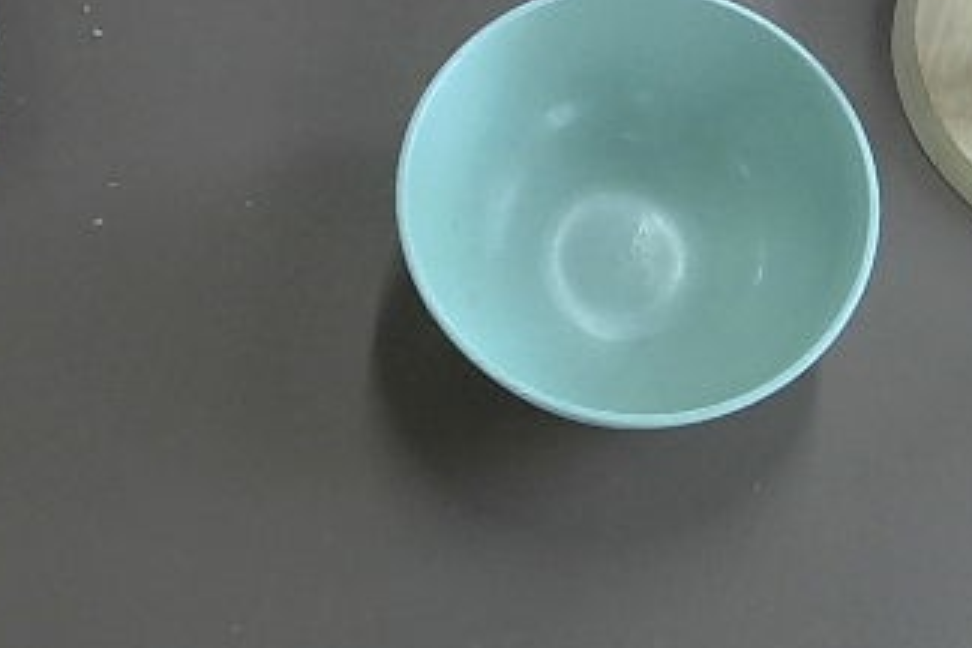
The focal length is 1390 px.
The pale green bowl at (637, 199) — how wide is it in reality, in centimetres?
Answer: 13.2cm
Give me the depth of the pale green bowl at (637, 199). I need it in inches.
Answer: 17.0in
